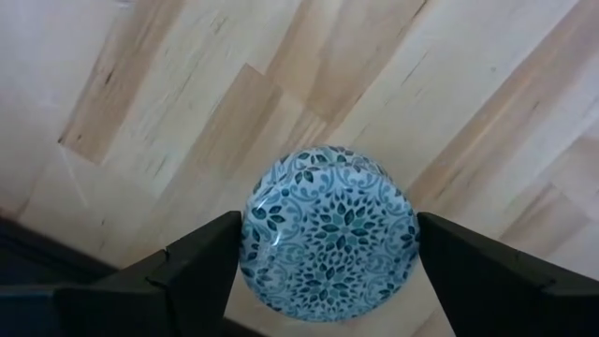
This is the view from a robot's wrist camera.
Give me the depth of pixel column 80, row 95.
13 cm

Give me the depth of pixel column 499, row 44.
14 cm

Give me the depth of pixel column 547, row 232.
19 cm

Give me the depth of pixel column 188, row 159.
15 cm

Give me the depth of pixel column 178, row 26.
12 cm

Give me the depth of pixel column 513, row 81.
15 cm

If I'm looking through this camera, how far away is pixel column 561, row 278?
6 cm

